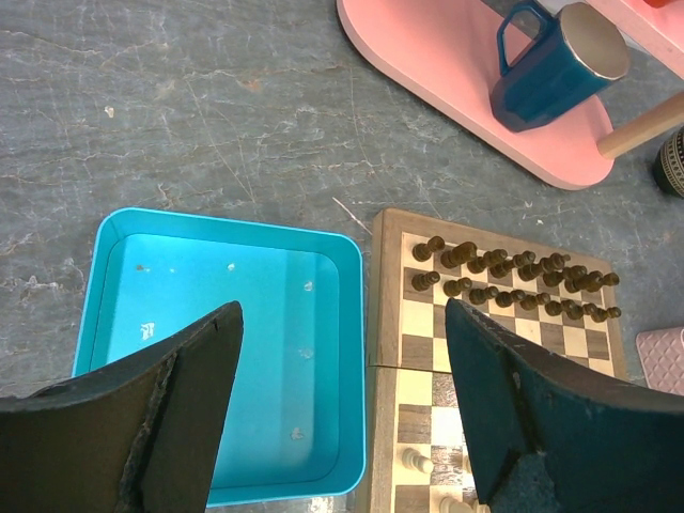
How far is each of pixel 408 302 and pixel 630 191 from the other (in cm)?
41.1

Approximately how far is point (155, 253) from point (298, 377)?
0.487ft

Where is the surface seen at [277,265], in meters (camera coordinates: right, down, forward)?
(-0.060, 0.007, 0.355)

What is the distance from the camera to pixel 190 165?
354mm

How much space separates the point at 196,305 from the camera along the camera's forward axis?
0.32 m

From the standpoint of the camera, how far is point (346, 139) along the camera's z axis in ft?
1.38

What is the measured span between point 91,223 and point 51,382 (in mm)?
115

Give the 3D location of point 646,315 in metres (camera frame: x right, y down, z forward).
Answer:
(0.367, 0.072, 0.512)

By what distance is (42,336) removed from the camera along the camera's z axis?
28.4 centimetres

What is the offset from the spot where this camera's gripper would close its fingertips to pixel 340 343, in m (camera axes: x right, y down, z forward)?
(-0.004, 0.052, 0.197)

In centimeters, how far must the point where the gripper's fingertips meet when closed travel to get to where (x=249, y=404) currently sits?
20.5

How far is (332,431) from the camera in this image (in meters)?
0.33

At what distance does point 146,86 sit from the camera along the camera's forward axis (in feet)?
1.18

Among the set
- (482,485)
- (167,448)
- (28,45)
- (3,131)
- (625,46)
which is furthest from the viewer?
(625,46)

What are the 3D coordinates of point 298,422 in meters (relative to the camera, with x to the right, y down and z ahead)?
(-0.039, 0.129, 0.327)

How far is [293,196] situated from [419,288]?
0.460 ft

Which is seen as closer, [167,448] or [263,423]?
[167,448]

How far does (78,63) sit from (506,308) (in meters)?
0.43

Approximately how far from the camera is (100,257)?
0.28 meters

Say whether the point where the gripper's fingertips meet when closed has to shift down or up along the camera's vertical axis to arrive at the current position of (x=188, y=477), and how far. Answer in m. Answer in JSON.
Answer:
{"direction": "down", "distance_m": 0.033}

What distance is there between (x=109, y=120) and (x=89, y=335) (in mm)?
180

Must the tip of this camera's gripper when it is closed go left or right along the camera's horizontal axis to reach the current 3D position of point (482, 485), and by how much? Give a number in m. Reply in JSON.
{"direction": "right", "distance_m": 0.037}

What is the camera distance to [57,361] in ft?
0.93

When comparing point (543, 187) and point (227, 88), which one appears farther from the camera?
point (543, 187)

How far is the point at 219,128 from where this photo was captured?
0.37 meters

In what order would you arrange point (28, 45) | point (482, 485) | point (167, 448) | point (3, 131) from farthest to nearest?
1. point (28, 45)
2. point (3, 131)
3. point (482, 485)
4. point (167, 448)

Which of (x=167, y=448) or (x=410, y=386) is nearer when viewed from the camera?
(x=167, y=448)
